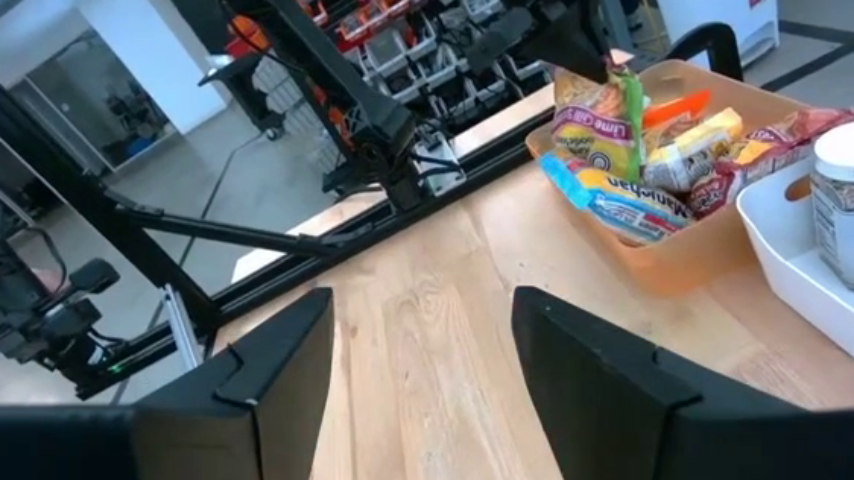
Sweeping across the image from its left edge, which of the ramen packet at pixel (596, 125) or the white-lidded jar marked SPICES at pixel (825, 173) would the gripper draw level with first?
the ramen packet
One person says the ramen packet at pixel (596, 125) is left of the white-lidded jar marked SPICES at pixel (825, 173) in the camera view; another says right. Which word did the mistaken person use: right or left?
right
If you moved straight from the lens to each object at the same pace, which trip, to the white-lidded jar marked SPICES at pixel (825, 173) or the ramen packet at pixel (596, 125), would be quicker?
the white-lidded jar marked SPICES
